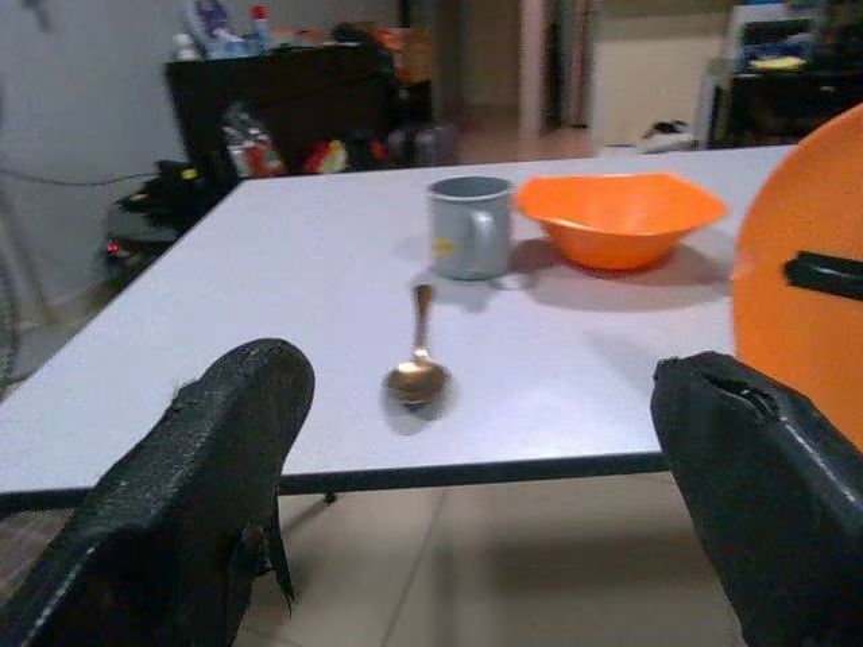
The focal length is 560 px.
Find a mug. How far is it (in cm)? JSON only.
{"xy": [468, 208], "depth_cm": 46.3}
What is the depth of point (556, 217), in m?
0.561
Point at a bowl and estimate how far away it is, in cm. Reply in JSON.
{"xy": [625, 205], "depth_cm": 56.9}
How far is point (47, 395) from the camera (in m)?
0.388
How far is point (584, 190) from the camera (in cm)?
58.0
